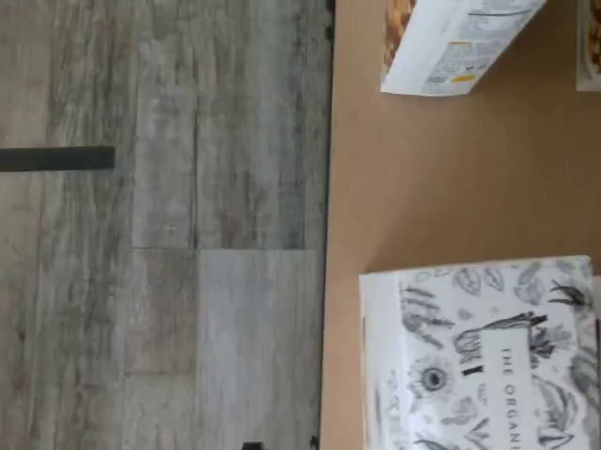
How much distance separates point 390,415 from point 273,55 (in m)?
0.33

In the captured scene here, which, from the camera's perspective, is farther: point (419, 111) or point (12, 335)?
point (12, 335)

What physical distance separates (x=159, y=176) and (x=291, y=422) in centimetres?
21.7

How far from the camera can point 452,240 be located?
36.9cm

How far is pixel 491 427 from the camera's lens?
0.580 ft

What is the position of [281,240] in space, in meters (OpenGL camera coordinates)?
(-0.021, -0.004, -0.444)

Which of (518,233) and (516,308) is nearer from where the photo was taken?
(516,308)

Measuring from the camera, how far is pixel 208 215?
446mm

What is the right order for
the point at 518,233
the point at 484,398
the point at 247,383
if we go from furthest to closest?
the point at 247,383
the point at 518,233
the point at 484,398

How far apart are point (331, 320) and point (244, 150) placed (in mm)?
163

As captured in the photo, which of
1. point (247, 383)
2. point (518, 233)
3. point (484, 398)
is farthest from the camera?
point (247, 383)

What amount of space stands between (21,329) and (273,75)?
0.28m

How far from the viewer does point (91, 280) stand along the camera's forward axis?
1.452 ft

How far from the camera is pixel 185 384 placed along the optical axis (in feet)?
1.43

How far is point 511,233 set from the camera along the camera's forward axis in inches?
14.52

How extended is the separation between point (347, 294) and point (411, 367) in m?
0.18

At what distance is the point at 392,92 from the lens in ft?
1.22

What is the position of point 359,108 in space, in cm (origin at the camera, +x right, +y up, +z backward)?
(3.4, 8.4, -37.6)

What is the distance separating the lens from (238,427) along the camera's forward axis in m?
0.43

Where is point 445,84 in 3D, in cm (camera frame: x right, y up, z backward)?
(8.4, 9.2, -34.8)

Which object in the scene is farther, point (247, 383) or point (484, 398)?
point (247, 383)

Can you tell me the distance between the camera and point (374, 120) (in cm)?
37.5

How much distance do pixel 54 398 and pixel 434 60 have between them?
365 mm
